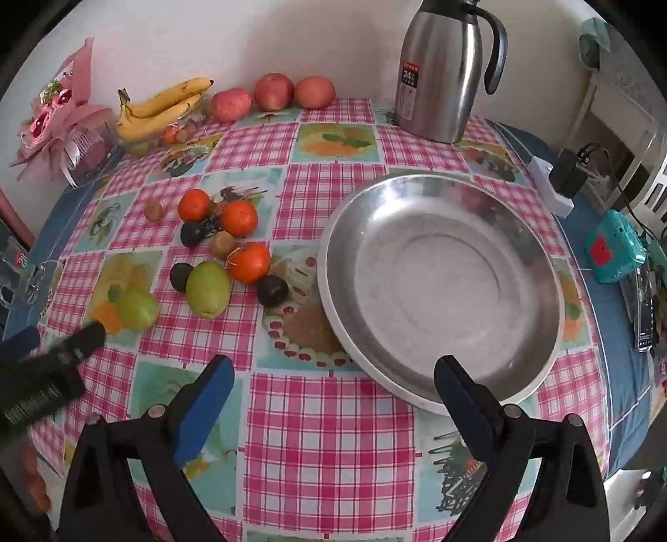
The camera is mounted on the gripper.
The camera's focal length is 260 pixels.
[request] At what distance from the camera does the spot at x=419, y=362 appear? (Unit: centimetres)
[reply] The camera is 18.1 centimetres from the spot at x=419, y=362.
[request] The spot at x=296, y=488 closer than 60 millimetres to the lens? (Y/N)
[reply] N
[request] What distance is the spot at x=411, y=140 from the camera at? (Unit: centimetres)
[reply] I'd say 32.3 centimetres.
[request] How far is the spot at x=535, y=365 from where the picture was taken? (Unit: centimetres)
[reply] Maybe 15.1 centimetres.
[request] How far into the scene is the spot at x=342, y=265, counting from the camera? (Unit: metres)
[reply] Estimated at 0.206 metres.
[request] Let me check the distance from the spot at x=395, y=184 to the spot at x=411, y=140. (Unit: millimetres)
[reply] It comes to 155 millimetres.
